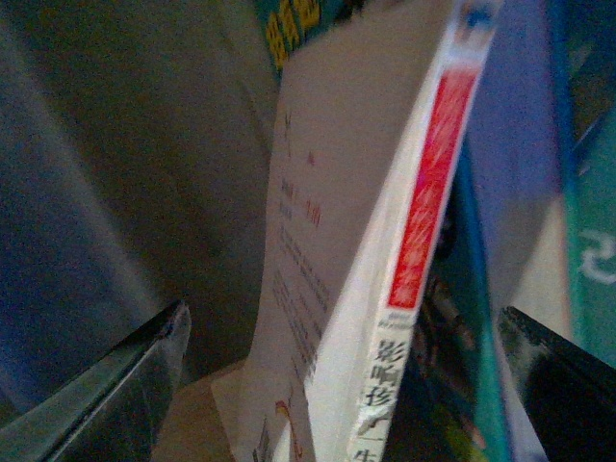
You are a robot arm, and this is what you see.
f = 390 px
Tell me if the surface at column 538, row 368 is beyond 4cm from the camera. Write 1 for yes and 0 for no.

1

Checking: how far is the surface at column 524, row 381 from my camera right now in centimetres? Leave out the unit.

9.1

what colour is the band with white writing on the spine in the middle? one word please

red

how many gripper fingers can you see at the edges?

there are two gripper fingers.

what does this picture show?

it's a dim, close-up view of some books standing upright, with dark gripper fingers at the left and right edges.

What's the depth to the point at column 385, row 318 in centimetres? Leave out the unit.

7.4

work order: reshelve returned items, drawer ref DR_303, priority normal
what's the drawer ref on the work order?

DR_303

